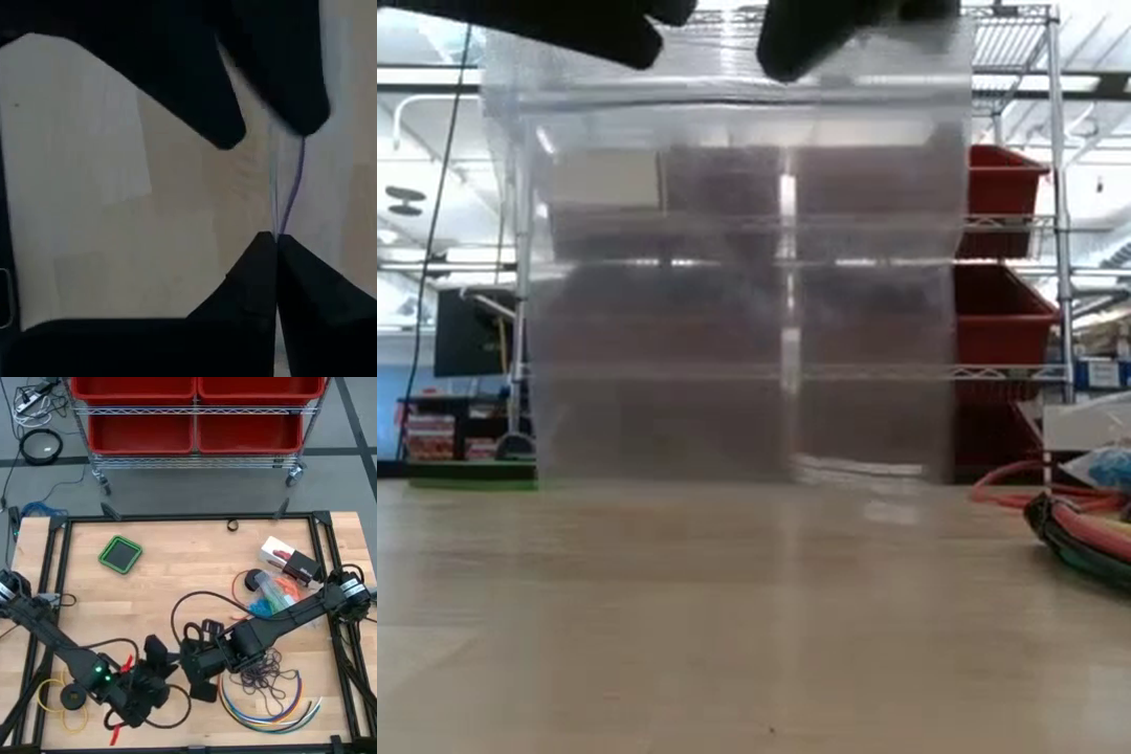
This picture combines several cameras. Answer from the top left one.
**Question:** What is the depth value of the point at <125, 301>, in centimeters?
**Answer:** 26.7

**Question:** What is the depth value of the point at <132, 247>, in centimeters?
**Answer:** 27.1

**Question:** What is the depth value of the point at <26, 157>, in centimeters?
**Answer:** 29.8

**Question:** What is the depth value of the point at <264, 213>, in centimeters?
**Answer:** 25.3

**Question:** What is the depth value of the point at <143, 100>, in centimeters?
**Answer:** 28.3

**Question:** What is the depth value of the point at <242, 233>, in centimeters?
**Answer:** 25.5

